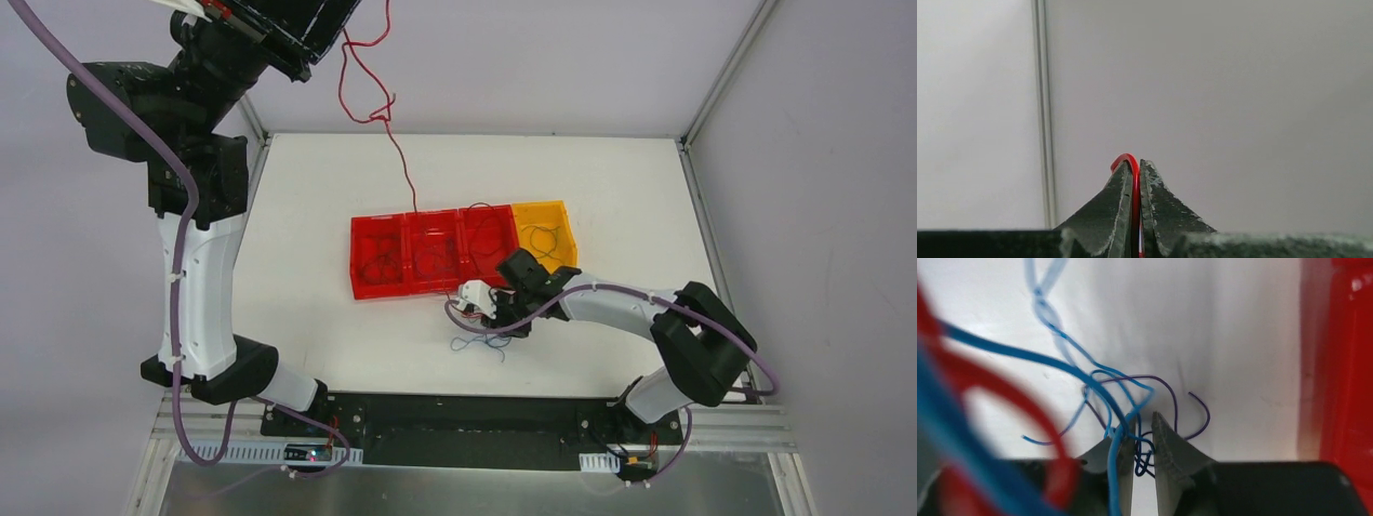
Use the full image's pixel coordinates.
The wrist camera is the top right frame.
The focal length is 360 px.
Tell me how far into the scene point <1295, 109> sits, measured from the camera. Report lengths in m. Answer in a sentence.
The estimated depth of point <1295, 109> from the camera is 0.795 m.

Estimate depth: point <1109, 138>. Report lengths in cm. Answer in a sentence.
The depth of point <1109, 138> is 98.1 cm.

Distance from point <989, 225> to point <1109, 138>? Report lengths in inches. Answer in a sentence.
Point <1109, 138> and point <989, 225> are 14.4 in apart.

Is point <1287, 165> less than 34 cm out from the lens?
no

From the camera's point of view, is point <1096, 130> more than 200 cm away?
no

